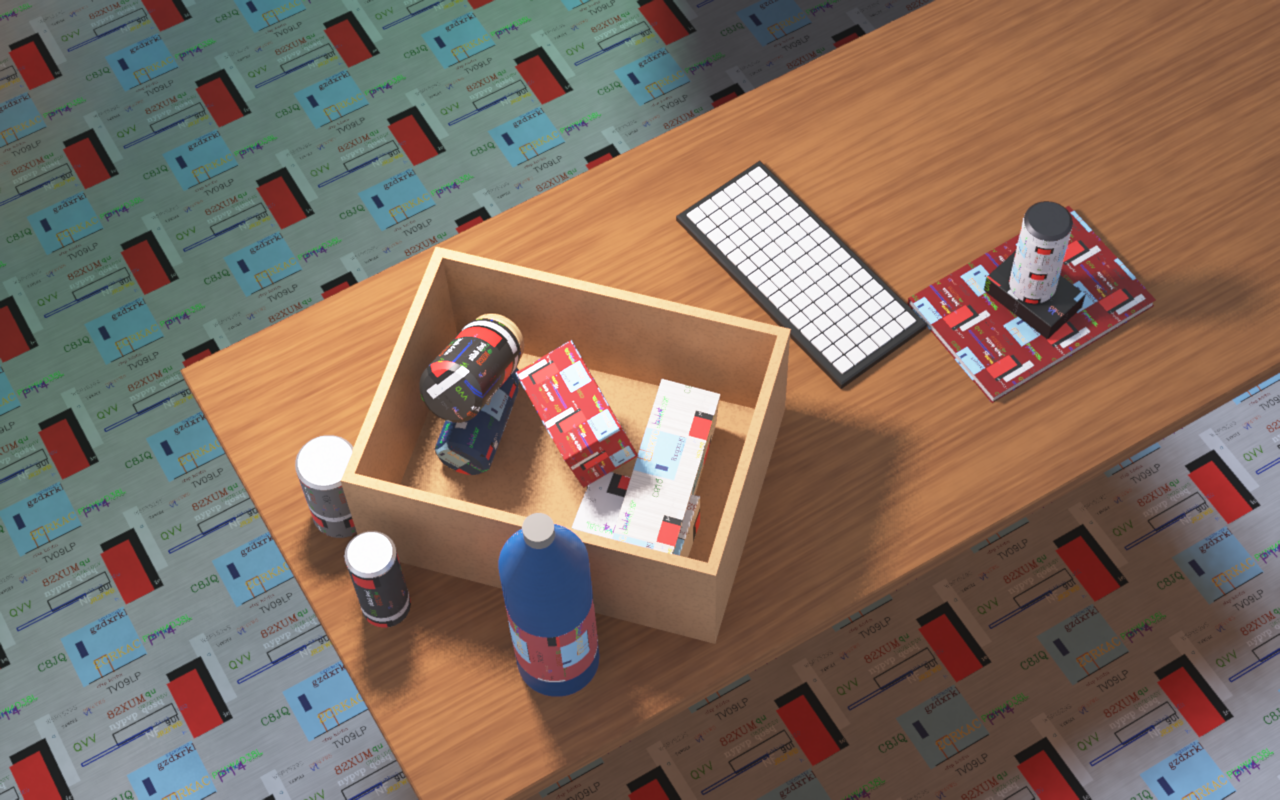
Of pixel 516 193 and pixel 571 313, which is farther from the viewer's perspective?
pixel 516 193

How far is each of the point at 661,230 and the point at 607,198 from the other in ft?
0.27

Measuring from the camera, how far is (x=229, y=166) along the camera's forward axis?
3.49 meters

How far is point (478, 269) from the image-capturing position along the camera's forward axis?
2.30 m

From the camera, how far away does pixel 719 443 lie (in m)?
2.37

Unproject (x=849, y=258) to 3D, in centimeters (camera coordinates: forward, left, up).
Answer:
(247.2, -24.6, 16.6)

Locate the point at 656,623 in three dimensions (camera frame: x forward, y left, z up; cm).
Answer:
(224.6, -1.8, -23.8)

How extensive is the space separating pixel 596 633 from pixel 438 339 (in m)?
0.40

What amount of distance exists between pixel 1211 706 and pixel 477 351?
1313 mm

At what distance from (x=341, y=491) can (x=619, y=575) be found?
0.31 metres

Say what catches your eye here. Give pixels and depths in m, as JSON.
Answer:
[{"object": "jar", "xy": [472, 368], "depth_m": 2.212}, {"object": "can", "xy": [1040, 252], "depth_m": 2.307}]

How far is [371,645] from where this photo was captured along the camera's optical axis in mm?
2257

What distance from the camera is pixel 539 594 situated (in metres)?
2.01

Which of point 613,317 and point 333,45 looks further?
point 333,45

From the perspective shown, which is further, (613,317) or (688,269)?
(688,269)

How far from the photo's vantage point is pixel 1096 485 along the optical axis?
314.8 centimetres

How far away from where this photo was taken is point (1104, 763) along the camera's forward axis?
9.614 ft

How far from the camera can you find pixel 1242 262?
97.30 inches
